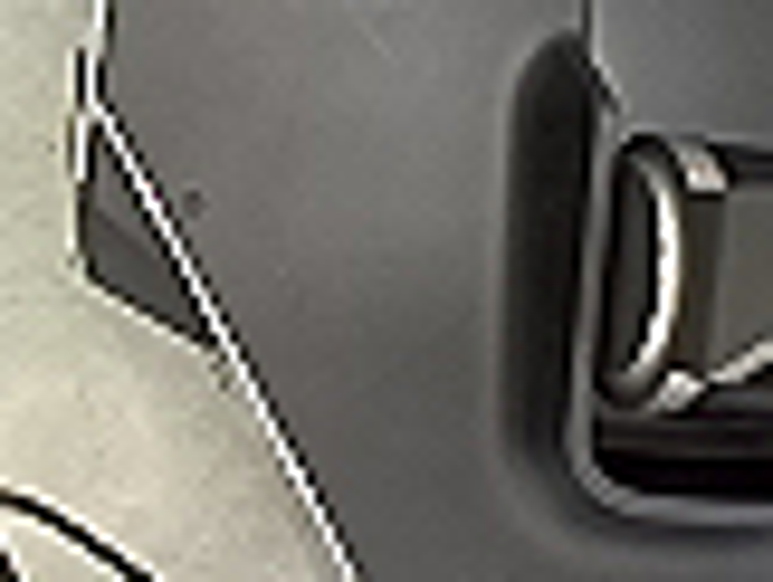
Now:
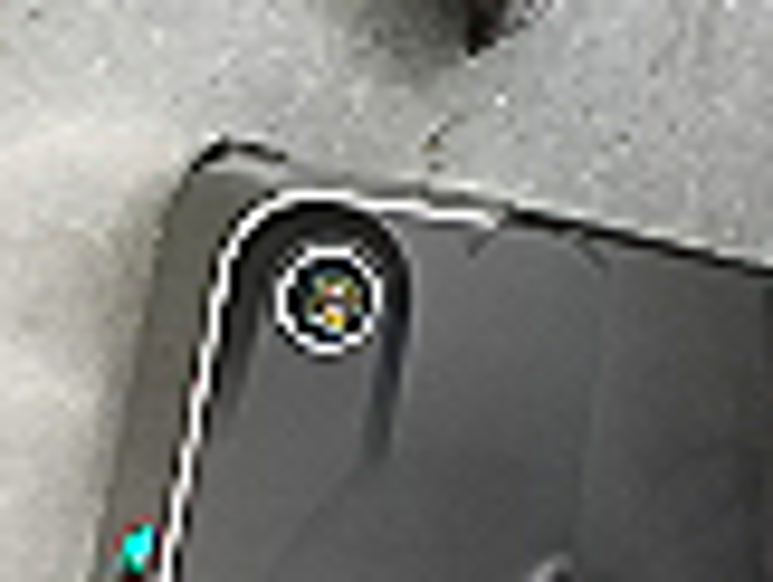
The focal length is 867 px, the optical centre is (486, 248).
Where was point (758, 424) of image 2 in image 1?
out of view
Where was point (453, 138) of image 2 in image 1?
out of view
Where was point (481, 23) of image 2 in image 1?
out of view
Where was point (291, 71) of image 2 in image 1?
out of view
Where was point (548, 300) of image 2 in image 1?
out of view
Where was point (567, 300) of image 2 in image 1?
out of view
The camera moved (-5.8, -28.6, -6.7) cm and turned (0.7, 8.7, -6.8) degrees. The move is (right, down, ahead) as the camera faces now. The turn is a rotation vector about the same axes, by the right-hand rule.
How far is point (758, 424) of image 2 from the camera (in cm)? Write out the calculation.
Same point in image 1: out of view, so can't triangulate
Depth by eye ≈ 62.6 cm
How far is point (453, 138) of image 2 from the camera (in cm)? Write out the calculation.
Same point in image 1: out of view, so can't triangulate
Depth by eye ≈ 77.3 cm
